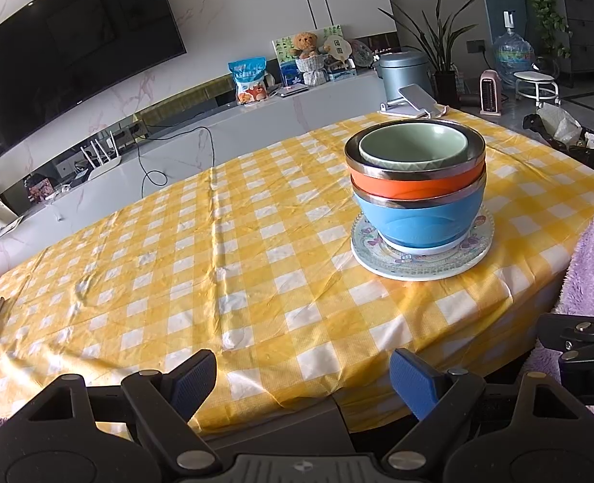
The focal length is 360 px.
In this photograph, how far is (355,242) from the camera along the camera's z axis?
0.366 metres

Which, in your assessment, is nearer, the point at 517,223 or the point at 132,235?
the point at 517,223

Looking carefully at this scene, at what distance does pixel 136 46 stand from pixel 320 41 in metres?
0.979

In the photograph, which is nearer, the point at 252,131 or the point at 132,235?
the point at 132,235

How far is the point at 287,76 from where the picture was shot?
1.846 meters

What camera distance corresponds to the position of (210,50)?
1706 mm

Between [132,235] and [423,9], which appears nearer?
[132,235]

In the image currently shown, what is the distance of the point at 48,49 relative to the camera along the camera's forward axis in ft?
4.423

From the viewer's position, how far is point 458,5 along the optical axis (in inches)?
72.63

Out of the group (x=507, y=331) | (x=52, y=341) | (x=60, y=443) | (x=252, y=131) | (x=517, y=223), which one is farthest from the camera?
(x=252, y=131)

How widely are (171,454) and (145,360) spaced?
316mm

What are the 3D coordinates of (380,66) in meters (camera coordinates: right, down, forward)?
(0.412, -0.886, 1.627)

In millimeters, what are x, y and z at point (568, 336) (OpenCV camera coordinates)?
(123, 40, 125)

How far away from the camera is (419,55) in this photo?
60.12 inches

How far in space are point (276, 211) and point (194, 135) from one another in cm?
134.5

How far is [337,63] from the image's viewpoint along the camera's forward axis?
5.921 feet

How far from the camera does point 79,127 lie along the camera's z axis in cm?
168.8

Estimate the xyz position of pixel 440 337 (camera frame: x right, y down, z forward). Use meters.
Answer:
(0.120, 0.079, 0.277)

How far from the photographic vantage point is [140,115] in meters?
1.798

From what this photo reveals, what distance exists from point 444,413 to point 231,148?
179.3 cm

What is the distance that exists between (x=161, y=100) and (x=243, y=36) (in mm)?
561

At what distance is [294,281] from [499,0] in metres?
2.695

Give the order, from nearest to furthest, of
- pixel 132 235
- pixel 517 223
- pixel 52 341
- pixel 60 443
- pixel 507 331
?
pixel 60 443 → pixel 507 331 → pixel 517 223 → pixel 52 341 → pixel 132 235
